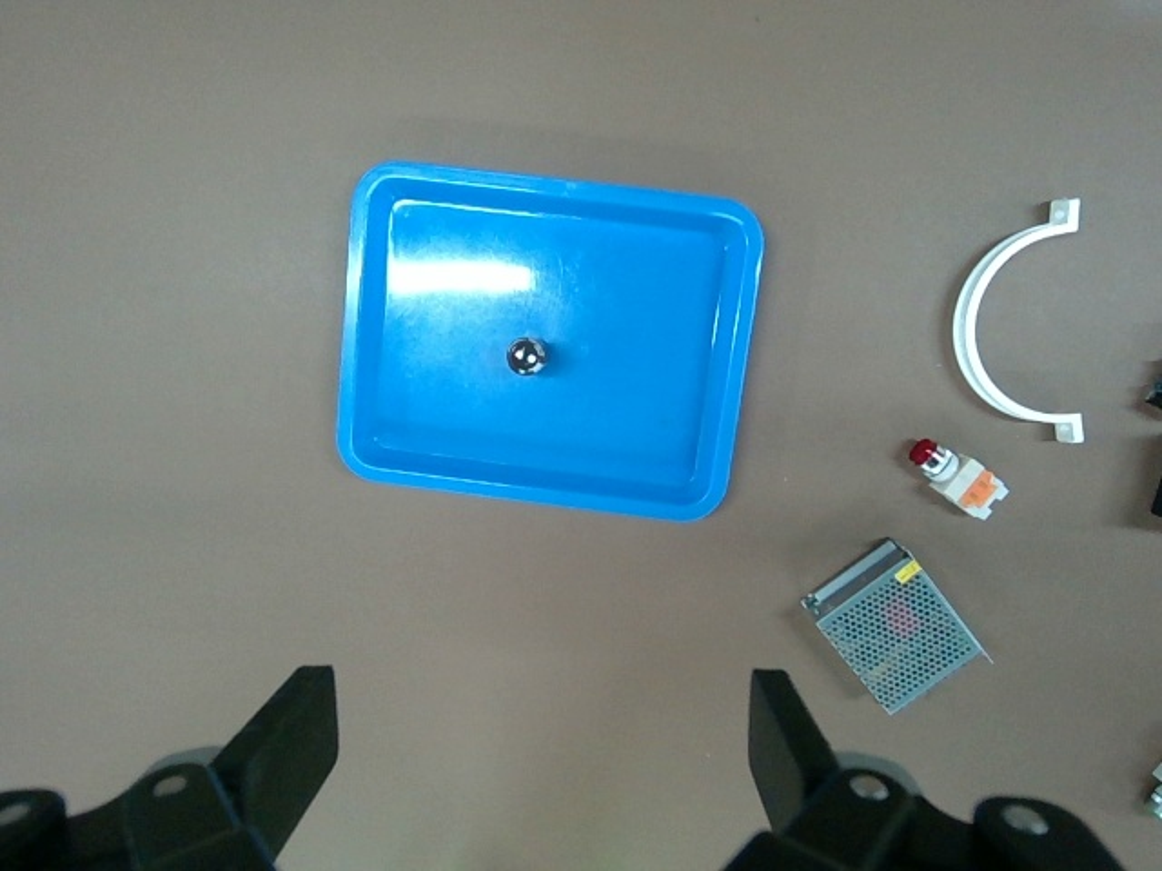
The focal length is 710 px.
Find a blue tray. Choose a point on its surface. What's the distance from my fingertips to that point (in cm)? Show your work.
Where the fingertips would meet: pixel (542, 709), depth ~ 16.4 cm
Blue tray: pixel (630, 282), depth ~ 59.7 cm
Ahead = object depth - fingertip depth = 59.7 - 16.4 = 43.3 cm
Right of the fingertips ~ 4.8 cm
Down from the fingertips ~ -19.9 cm
Total distance = sqrt(ahead**2 + right**2 + down**2) = sqrt(43.3**2 + 4.8**2 + (-19.9)**2) = 47.9 cm
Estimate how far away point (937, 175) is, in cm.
57.6
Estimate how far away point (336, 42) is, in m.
0.578
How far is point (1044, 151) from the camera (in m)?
0.570
